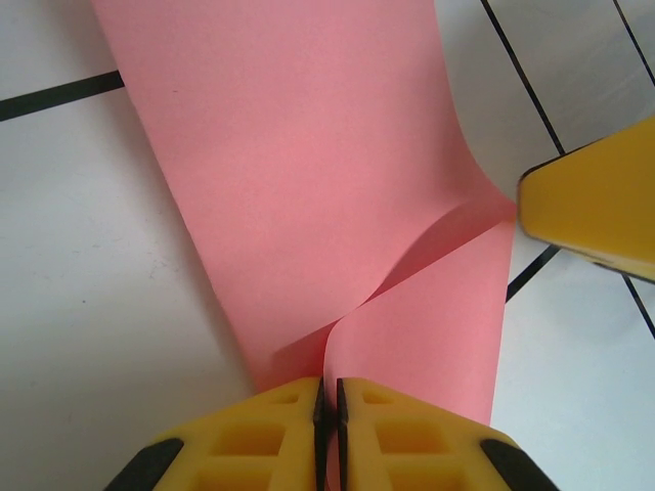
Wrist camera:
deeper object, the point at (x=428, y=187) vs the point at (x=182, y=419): point at (x=428, y=187)
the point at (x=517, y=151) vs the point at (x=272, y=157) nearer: point at (x=272, y=157)
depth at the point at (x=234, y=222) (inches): 3.6
